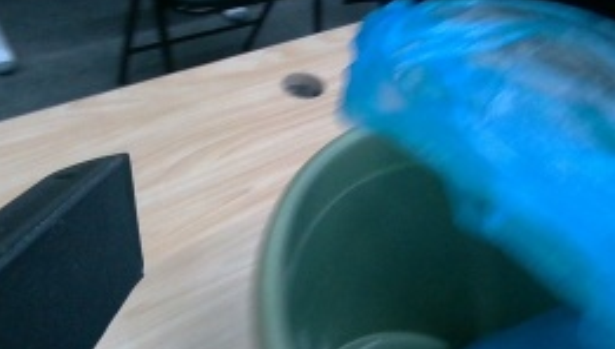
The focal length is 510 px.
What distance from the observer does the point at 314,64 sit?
629 mm

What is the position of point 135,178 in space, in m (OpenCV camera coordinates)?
(-0.153, 0.003, 0.470)

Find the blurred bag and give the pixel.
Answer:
(547, 135)

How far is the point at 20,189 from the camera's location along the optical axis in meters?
0.45

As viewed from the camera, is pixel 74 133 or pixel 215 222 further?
pixel 74 133

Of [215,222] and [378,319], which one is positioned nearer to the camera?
[378,319]

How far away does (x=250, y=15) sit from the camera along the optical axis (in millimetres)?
1671

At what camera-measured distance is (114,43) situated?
166.6cm

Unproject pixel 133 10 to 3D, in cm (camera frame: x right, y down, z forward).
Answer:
(-40.6, -38.4, 121.2)

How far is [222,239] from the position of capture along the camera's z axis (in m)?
0.43

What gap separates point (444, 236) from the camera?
0.31 metres

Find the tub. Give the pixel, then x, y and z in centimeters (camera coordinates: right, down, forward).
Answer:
(361,229), at (3.1, 3.1, 28.4)

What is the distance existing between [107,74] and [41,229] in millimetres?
1622

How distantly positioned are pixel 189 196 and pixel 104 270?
38.5cm

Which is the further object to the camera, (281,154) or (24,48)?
(24,48)

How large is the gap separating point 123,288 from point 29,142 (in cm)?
45.7

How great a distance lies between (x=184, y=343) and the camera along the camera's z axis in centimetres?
36.7

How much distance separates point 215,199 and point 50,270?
0.40 metres

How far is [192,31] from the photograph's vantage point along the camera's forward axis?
1.64 m
